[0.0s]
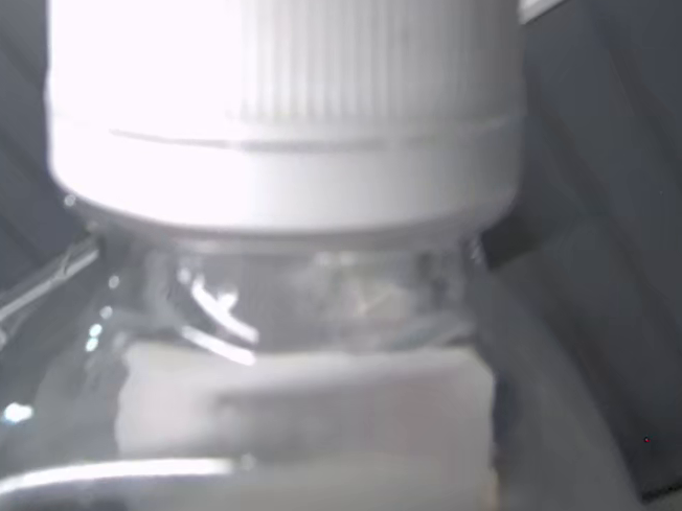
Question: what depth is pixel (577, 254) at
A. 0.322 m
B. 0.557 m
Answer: B

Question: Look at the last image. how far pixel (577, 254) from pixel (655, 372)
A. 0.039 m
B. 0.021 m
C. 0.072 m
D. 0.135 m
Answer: D

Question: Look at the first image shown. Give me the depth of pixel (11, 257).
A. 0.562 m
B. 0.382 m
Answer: A

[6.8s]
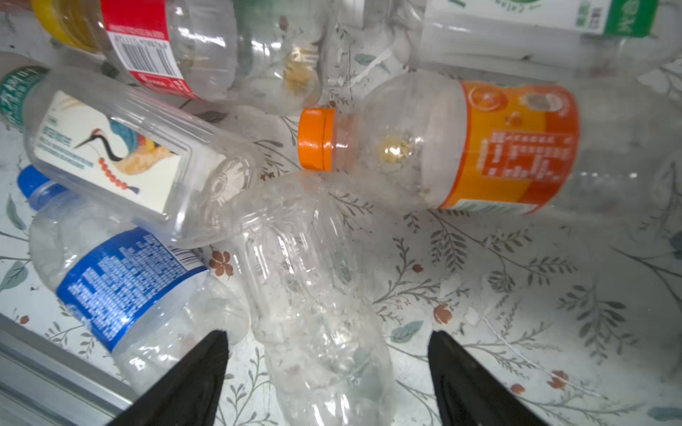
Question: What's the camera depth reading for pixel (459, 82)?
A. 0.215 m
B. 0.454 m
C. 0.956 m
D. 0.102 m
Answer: D

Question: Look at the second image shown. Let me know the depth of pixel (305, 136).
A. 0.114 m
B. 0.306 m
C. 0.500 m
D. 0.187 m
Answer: A

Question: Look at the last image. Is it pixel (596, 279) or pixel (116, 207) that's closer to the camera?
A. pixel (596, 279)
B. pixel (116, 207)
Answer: B

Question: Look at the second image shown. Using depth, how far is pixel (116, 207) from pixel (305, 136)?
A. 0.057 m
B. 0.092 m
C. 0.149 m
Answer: B

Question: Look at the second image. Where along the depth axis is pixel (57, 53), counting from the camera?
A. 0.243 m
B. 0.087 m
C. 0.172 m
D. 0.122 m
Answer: C

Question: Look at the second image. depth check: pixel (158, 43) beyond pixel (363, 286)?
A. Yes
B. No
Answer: B

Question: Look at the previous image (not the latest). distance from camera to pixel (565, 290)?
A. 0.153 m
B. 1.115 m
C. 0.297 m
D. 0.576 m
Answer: D

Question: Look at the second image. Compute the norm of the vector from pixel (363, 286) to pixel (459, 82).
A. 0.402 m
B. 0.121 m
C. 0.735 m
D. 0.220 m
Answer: B

